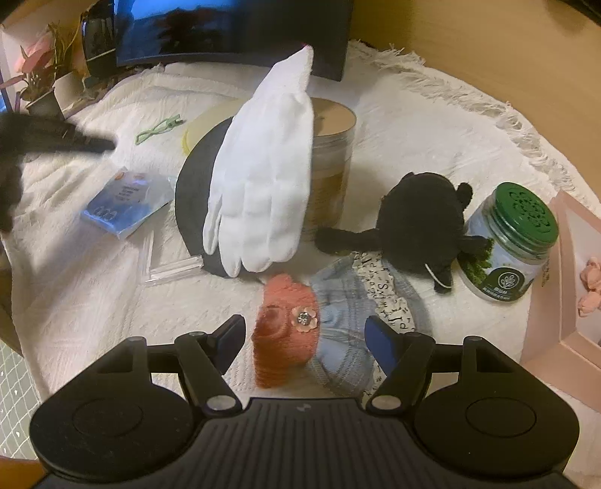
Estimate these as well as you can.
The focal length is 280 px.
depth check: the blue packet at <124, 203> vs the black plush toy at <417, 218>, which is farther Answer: The blue packet, I'd say.
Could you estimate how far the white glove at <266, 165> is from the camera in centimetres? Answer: Approximately 16.5 centimeters.
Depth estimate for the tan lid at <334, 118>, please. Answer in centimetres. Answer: It's about 18.2 centimeters away.
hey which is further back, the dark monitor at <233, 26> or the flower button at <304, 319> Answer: I think the dark monitor.
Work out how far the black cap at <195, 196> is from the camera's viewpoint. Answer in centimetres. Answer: 22.2 centimeters.
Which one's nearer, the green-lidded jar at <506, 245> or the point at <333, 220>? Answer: Closer: the green-lidded jar at <506, 245>
